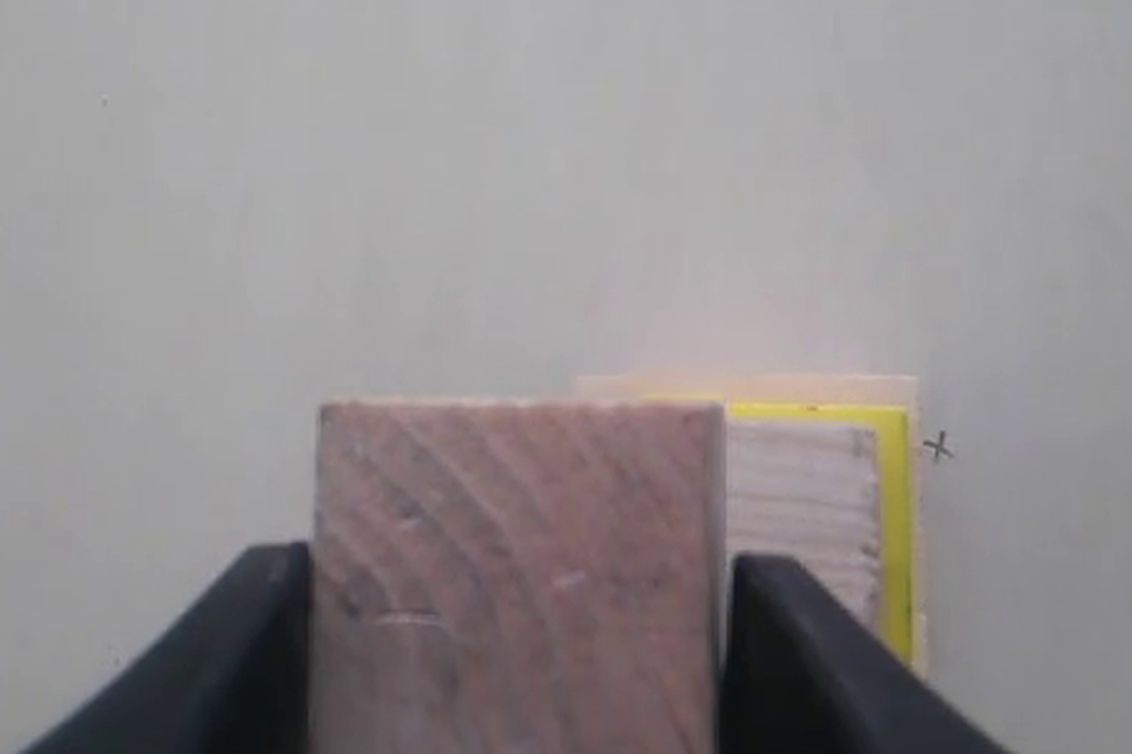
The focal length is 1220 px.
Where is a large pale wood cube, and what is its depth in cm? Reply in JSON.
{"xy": [516, 556], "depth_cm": 10.9}
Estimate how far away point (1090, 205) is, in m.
0.353
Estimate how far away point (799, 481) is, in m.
0.175
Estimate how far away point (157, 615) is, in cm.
39.8
